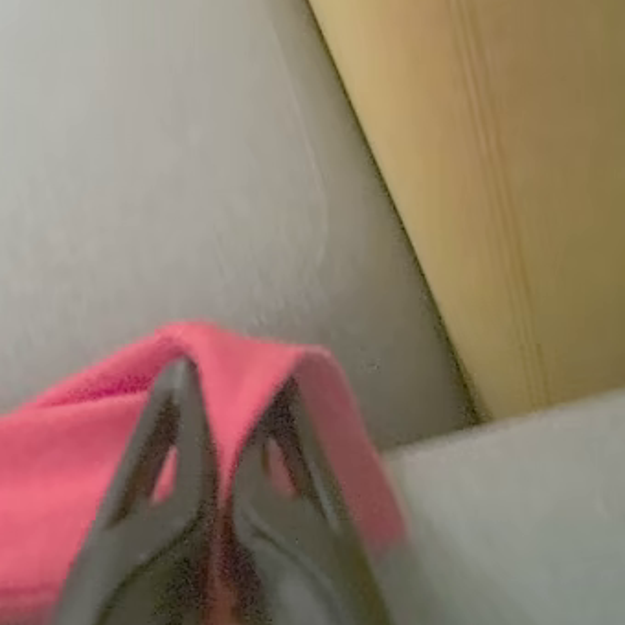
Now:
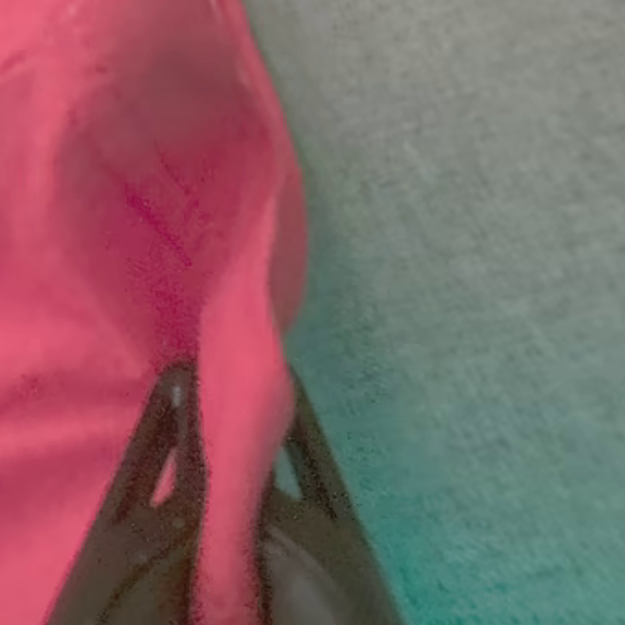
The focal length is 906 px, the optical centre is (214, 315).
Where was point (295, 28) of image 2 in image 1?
out of view
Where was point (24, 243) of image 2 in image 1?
out of view
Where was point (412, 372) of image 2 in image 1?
out of view
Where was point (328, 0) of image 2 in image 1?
out of view
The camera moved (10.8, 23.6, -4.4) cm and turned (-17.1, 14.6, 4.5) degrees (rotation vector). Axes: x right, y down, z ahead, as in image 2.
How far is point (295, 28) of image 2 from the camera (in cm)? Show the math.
Same point in image 1: out of view, so can't triangulate
Estimated depth ≈ 15.7 cm
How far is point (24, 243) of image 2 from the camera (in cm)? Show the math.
Same point in image 1: out of view, so can't triangulate
Estimated depth ≈ 12.7 cm
